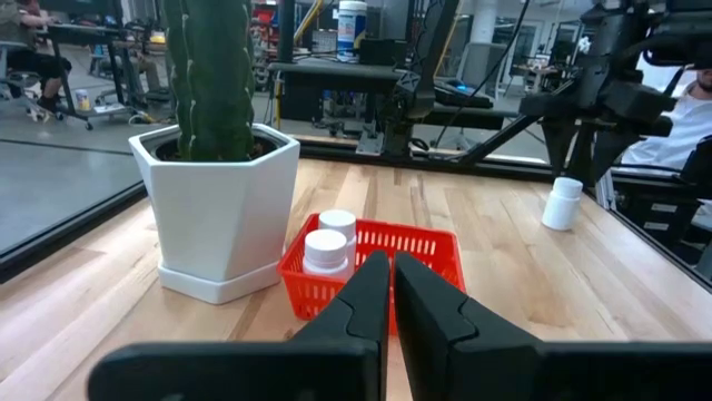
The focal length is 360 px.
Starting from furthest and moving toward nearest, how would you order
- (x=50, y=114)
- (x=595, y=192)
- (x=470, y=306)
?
(x=50, y=114) → (x=595, y=192) → (x=470, y=306)

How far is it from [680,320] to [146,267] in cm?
58.6

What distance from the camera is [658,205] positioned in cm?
70.3

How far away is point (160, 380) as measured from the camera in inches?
1.40

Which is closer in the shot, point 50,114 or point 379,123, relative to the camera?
point 379,123

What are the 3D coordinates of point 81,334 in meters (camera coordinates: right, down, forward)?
(-0.240, 0.113, 0.307)

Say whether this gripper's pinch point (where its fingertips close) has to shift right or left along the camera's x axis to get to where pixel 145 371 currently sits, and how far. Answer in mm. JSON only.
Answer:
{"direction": "left", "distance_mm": 31}

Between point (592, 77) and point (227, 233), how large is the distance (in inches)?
18.58

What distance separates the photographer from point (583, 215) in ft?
2.006

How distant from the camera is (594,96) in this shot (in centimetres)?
45.0

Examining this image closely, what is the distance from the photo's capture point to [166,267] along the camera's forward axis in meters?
0.347

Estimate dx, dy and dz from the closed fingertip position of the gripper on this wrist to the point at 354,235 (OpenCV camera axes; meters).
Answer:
(-0.015, 0.013, 0.261)

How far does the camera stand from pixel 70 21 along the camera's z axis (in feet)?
10.641

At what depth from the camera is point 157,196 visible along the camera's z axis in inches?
11.83

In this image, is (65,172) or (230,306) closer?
(230,306)

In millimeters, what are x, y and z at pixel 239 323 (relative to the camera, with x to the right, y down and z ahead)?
(-112, 112, 335)

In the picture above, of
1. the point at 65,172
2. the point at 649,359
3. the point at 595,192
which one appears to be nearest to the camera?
the point at 649,359

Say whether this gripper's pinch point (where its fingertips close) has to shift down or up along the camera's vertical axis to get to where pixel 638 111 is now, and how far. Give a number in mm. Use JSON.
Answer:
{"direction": "up", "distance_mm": 124}

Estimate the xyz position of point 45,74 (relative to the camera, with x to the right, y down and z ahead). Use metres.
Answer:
(-2.850, -1.175, 3.232)

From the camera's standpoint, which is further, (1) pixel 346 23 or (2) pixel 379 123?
(1) pixel 346 23

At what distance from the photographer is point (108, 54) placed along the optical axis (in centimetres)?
346.2

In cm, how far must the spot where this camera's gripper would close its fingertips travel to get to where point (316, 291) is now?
23.0

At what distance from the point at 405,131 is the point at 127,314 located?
55.9cm

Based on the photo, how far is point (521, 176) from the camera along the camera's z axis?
74.6cm

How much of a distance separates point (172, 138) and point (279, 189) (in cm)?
11.5

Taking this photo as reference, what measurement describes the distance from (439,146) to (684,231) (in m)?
0.534

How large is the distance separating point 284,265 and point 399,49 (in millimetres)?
1104
